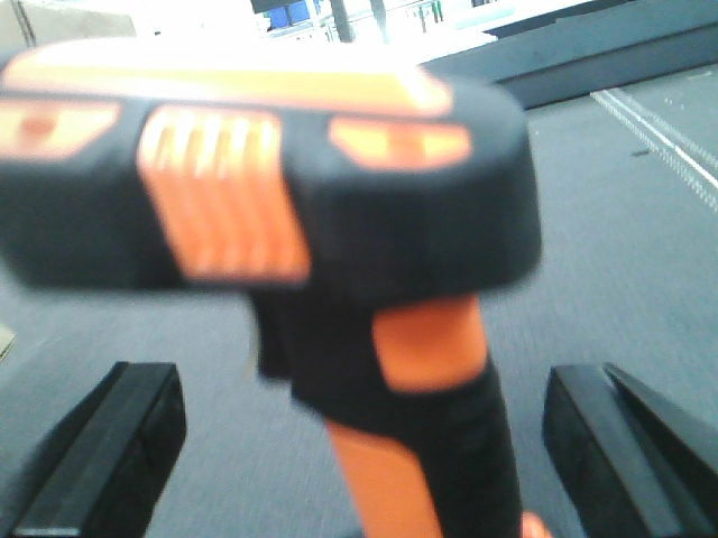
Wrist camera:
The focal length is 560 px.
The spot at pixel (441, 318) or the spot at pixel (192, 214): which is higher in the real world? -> the spot at pixel (192, 214)
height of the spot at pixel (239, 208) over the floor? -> 6.0 in
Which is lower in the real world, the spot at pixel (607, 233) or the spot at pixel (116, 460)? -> the spot at pixel (607, 233)
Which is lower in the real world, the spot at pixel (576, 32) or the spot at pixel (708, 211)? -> the spot at pixel (708, 211)
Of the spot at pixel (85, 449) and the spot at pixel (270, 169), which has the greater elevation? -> the spot at pixel (270, 169)
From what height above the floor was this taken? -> 7.1 in
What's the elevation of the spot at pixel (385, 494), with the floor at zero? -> 2.8 in
